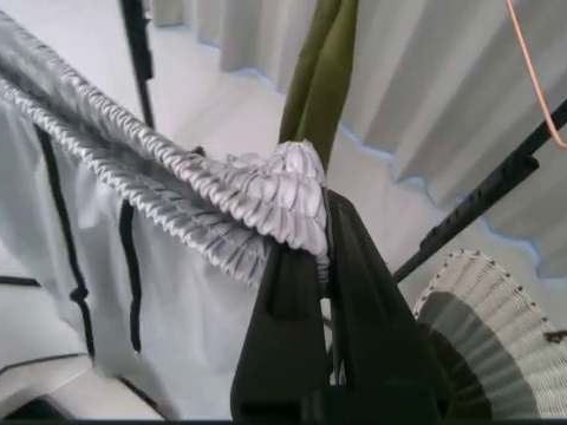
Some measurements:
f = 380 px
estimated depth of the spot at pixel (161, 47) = 1583mm
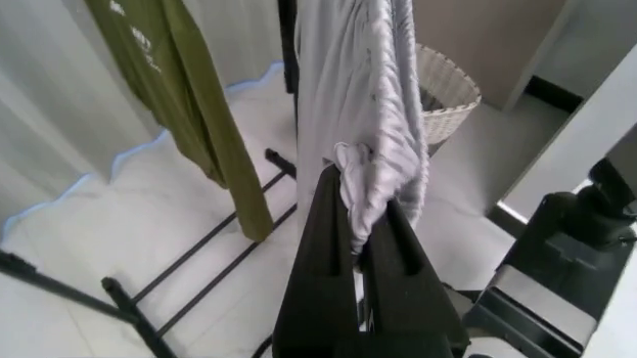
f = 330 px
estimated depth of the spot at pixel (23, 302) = 1036mm
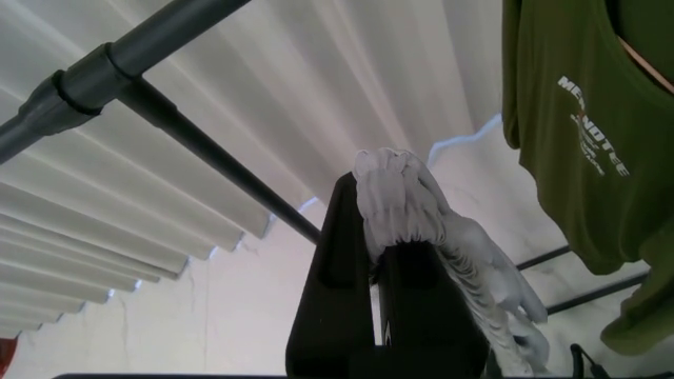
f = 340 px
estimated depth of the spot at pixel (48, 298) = 1733mm
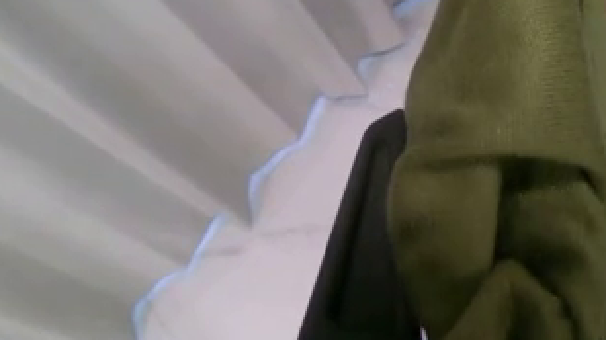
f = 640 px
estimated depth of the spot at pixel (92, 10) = 1140mm
